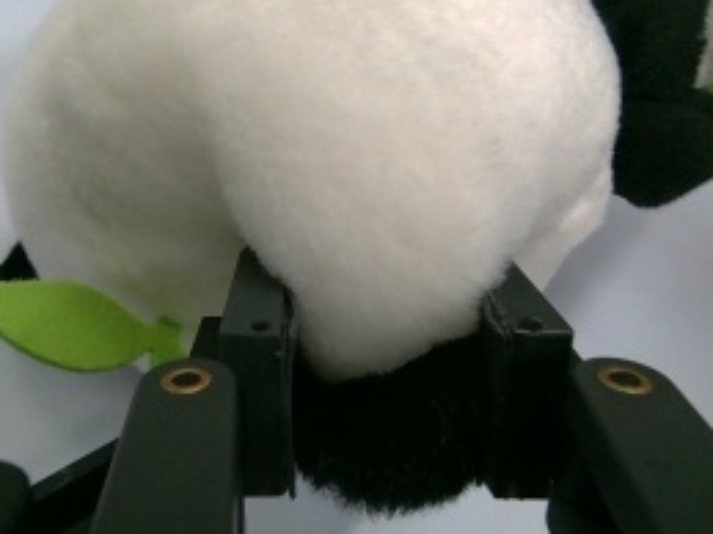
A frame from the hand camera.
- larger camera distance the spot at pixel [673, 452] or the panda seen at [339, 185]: the panda seen at [339, 185]
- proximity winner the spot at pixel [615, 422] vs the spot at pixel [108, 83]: the spot at pixel [615, 422]
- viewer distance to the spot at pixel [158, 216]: 100mm
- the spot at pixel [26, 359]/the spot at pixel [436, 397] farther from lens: the spot at pixel [26, 359]
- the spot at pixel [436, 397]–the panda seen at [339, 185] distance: 33mm
